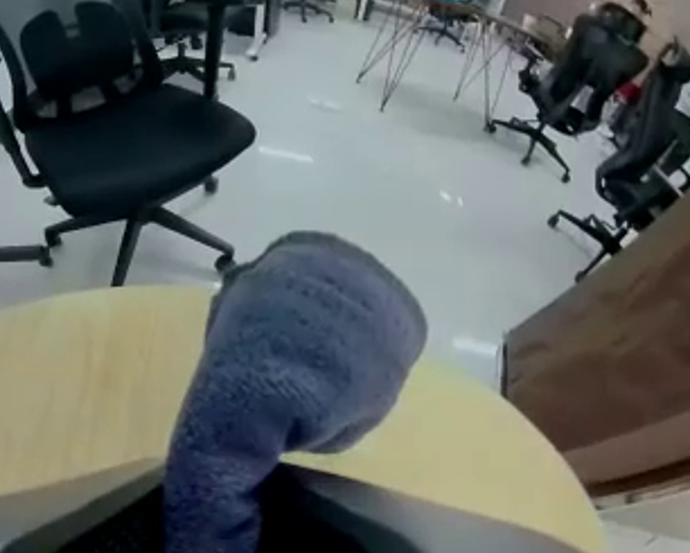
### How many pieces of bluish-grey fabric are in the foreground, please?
Just one.

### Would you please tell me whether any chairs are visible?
Yes, there are.

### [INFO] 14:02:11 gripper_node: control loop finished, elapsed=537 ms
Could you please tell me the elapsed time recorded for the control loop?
The recorded elapsed time was 537 ms.

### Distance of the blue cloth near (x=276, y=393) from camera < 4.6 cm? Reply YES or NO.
NO

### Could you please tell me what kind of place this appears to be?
It appears to be an office-like room with a shiny, pale floor.

